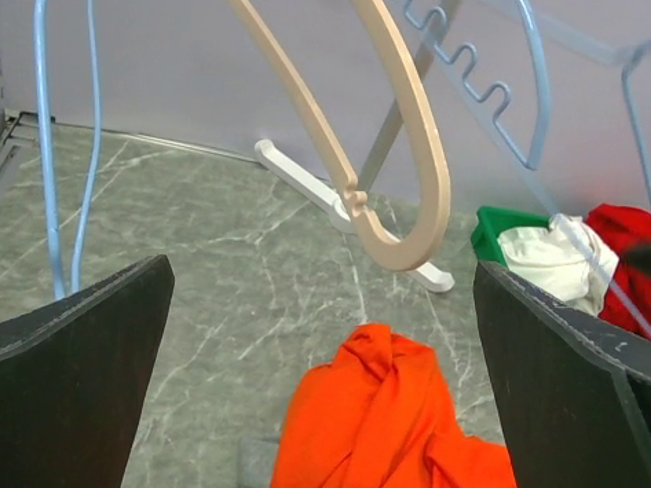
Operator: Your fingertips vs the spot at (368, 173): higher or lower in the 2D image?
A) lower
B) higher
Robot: A) lower
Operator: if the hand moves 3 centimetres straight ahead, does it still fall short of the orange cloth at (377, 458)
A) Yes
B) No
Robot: A) Yes
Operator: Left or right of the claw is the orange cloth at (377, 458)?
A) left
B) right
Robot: B) right
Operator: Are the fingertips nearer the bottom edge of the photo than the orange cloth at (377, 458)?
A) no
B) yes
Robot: A) no
